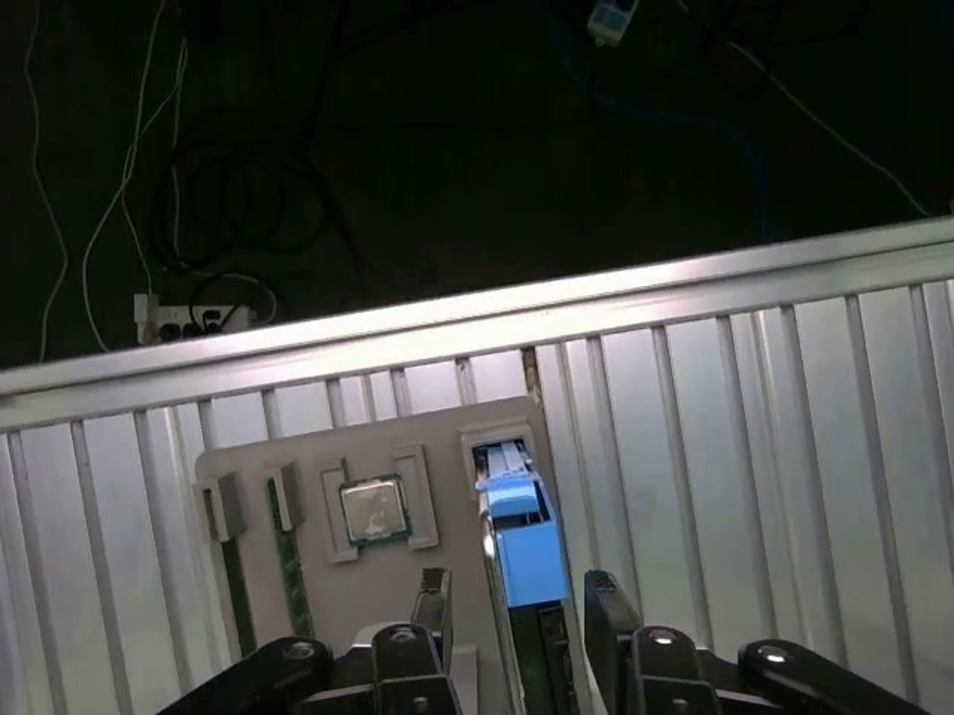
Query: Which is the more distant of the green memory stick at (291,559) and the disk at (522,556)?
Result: Measured from the camera, the farther of the green memory stick at (291,559) and the disk at (522,556) is the green memory stick.
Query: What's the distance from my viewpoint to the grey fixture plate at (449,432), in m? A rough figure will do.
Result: The depth of the grey fixture plate at (449,432) is 0.35 m.
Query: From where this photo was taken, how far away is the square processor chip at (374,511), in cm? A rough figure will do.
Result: From the lens, the square processor chip at (374,511) is about 34 cm away.
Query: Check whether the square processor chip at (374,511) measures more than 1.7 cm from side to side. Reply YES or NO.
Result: YES
